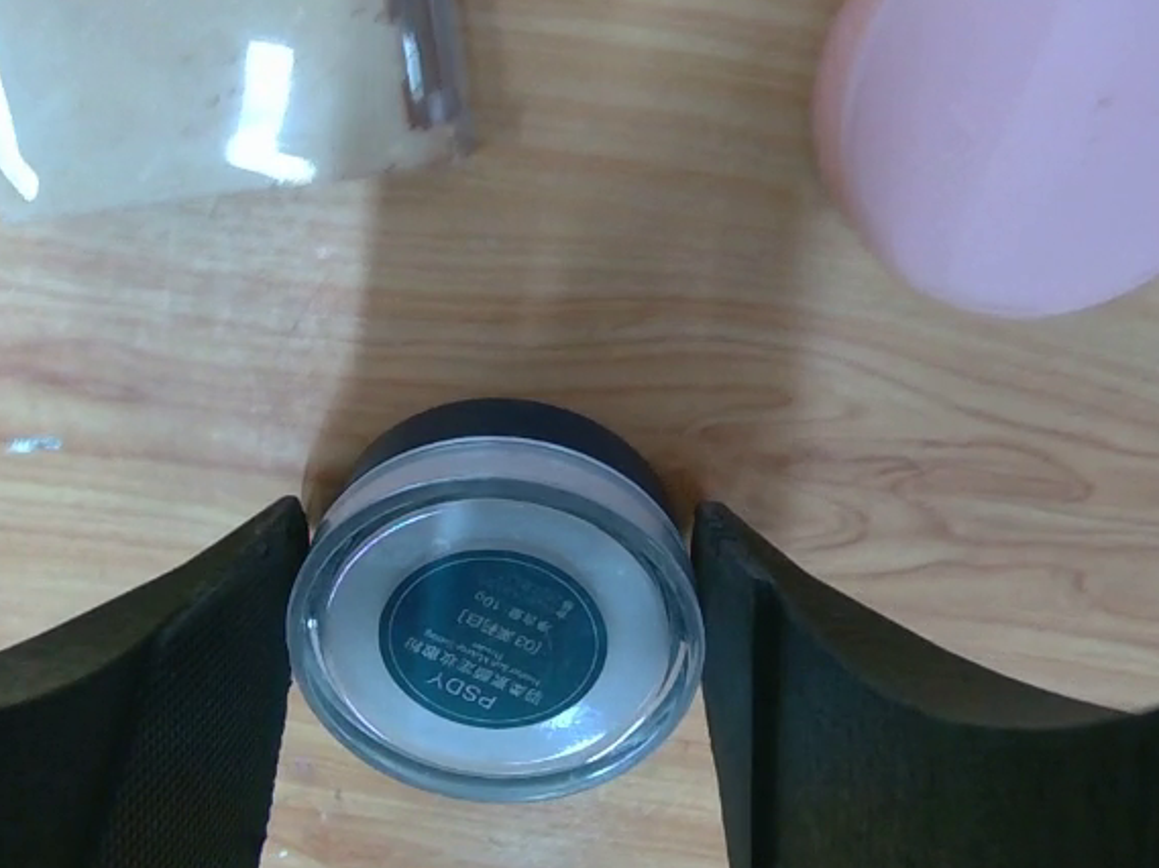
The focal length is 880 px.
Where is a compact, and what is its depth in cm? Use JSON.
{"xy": [495, 628], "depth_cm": 13.0}
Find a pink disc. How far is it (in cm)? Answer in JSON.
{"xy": [1060, 76], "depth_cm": 10.5}
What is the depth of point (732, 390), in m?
0.141
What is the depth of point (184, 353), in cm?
14.1
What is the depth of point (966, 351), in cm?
13.7
